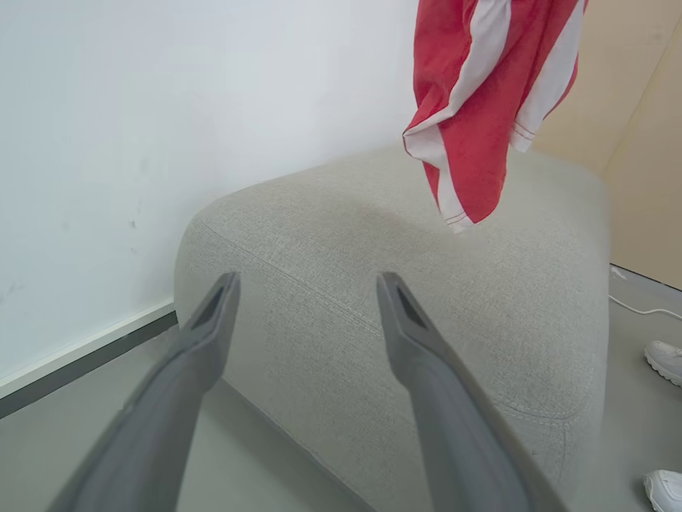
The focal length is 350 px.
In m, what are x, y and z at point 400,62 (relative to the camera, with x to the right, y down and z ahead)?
(0.178, -0.583, 1.064)

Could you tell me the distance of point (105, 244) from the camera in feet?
1.711

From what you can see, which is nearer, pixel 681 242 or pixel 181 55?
pixel 181 55

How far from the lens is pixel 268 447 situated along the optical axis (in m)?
0.539

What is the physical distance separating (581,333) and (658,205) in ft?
3.540

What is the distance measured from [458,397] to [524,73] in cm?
33.0

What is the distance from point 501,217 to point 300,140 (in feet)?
1.626

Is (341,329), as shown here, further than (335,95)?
No

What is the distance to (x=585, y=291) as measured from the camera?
1.489 feet

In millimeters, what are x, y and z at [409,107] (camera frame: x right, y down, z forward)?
(240, -522, 1248)

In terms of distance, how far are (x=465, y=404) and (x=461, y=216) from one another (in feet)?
1.064

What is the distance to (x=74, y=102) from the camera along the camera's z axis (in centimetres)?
41.3

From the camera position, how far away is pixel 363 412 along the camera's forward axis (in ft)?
1.186

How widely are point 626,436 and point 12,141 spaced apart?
1.145 metres

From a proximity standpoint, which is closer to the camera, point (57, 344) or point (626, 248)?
point (57, 344)

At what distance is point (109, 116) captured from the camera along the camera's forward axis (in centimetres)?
45.7

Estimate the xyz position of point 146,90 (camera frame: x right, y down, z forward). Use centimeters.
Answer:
(-28.9, -24.8, 48.7)

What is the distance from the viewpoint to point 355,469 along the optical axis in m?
0.398

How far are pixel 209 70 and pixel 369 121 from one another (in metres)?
0.582

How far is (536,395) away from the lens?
0.320 meters

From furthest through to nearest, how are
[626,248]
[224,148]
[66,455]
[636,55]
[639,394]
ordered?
[626,248] → [636,55] → [639,394] → [224,148] → [66,455]

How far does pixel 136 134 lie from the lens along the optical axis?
500 millimetres

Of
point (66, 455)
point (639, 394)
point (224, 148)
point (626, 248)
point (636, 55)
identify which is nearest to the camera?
point (66, 455)
